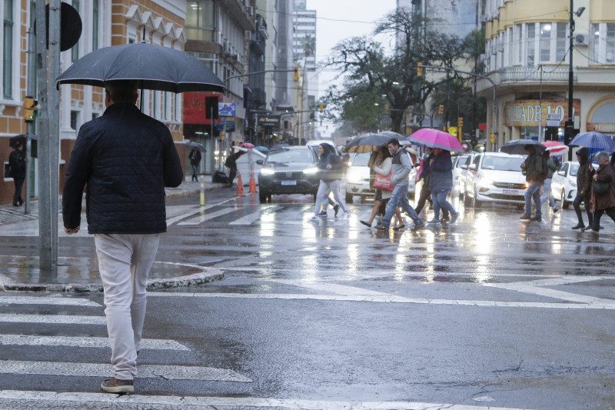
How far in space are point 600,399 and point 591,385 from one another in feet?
1.14

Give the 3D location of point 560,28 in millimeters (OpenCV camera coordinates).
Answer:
(14349, -10003, 52094)

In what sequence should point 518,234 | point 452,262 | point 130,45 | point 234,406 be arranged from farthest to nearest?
point 518,234 → point 452,262 → point 130,45 → point 234,406

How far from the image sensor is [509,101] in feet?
187

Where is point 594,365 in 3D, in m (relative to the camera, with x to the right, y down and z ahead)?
(1.96, 1.10, 6.27)

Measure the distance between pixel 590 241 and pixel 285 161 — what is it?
13278 mm

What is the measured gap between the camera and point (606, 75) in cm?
5153

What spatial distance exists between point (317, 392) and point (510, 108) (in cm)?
5305

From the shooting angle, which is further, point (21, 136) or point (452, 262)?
point (21, 136)

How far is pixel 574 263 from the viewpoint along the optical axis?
12500 millimetres

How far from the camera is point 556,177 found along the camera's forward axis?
1153 inches

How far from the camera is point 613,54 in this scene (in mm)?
51625

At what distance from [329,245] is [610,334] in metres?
7.49

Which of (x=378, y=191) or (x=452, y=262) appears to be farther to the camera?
(x=378, y=191)

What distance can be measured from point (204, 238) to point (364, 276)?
5.58 meters

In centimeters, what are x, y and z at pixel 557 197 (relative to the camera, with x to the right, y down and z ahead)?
(796, -24, 2917)

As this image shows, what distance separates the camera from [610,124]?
52.7 m

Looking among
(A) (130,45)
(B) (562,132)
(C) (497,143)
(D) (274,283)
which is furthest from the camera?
(C) (497,143)

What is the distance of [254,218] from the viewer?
20.2m

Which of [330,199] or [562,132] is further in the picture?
[562,132]

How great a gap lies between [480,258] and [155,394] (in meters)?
8.37

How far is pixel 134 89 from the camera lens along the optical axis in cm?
596

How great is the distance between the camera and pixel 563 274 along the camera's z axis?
11172mm
